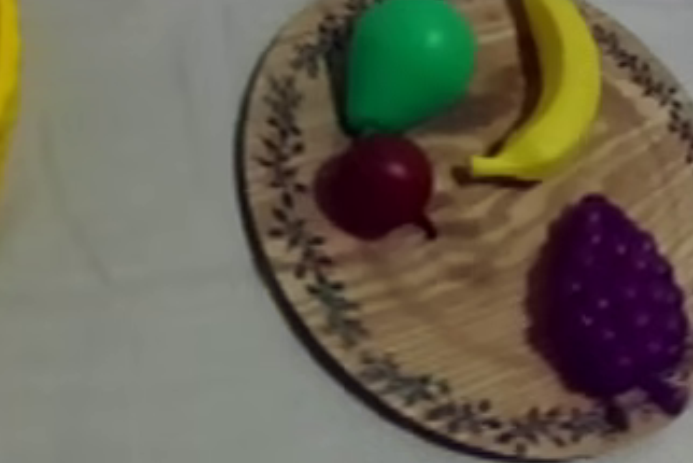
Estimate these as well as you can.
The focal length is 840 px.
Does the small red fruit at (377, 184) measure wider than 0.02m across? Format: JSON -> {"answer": true}
